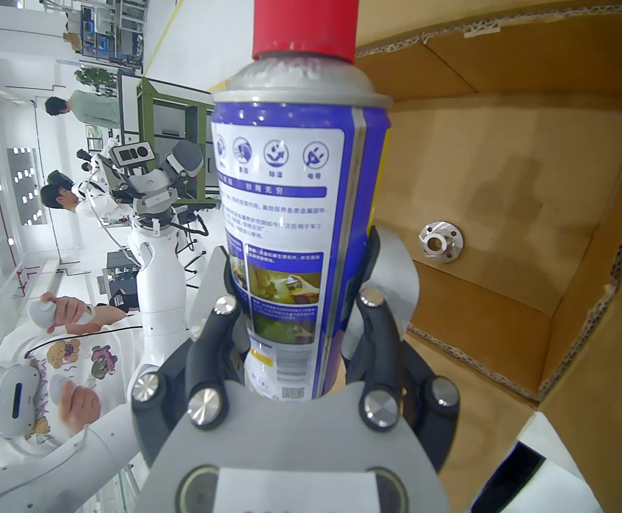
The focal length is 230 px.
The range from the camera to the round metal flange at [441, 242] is 31 cm.
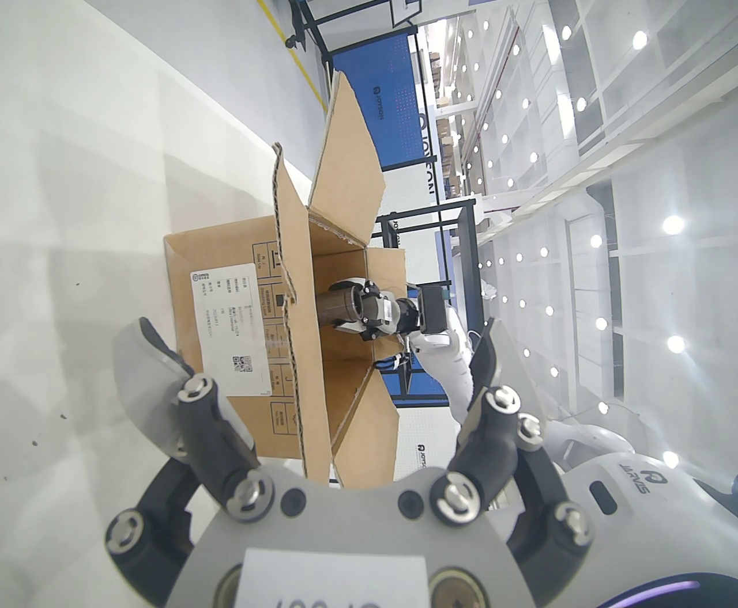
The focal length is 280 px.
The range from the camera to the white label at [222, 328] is 27 cm.
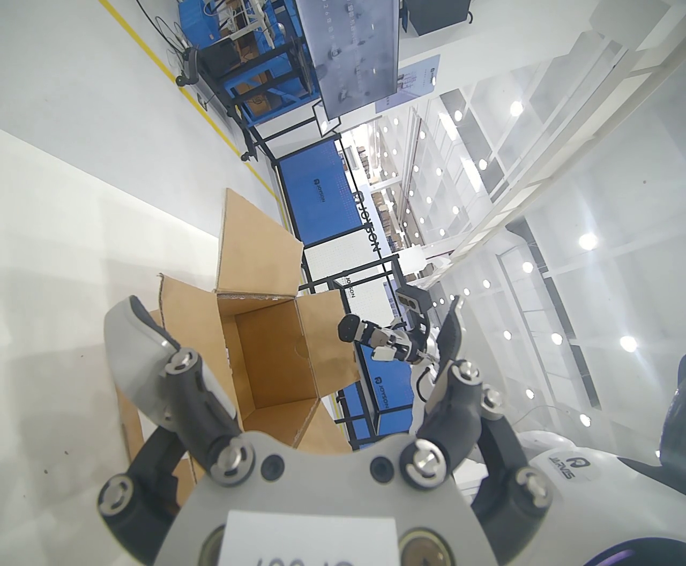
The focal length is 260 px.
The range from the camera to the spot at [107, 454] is 27 cm.
